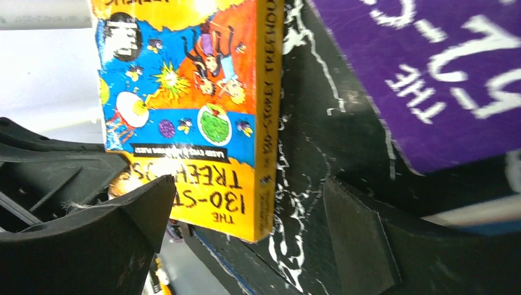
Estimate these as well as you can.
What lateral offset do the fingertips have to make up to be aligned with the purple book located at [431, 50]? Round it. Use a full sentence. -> The sideways correction needed to align the end effector with the purple book located at [431, 50] is 6 centimeters right.
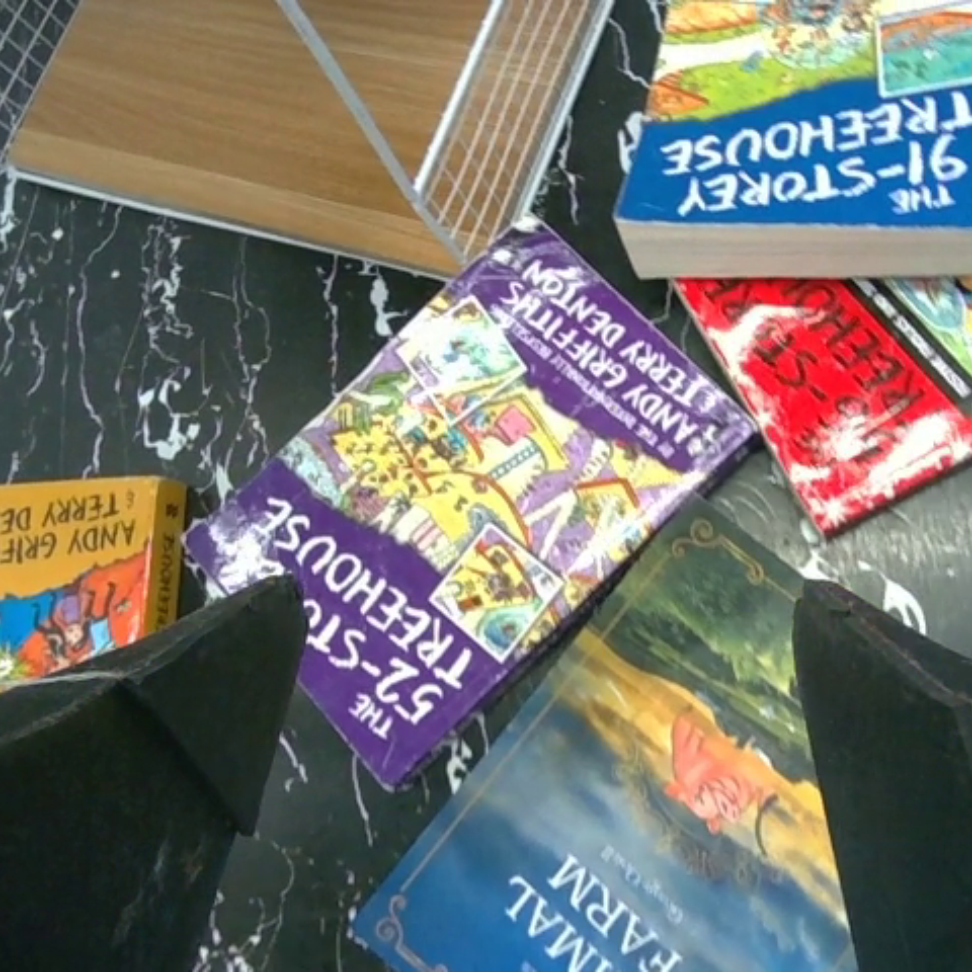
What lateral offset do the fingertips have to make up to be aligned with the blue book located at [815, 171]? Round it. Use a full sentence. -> The sideways correction needed to align the end effector with the blue book located at [815, 171] is 9 centimeters right.
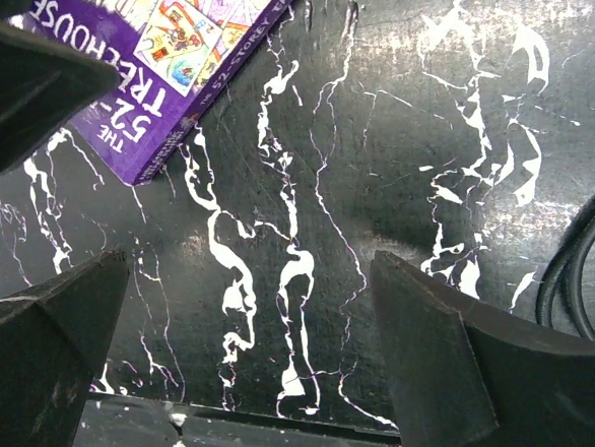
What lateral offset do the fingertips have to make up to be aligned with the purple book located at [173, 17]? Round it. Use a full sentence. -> The sideways correction needed to align the end effector with the purple book located at [173, 17] is 4 centimeters left.
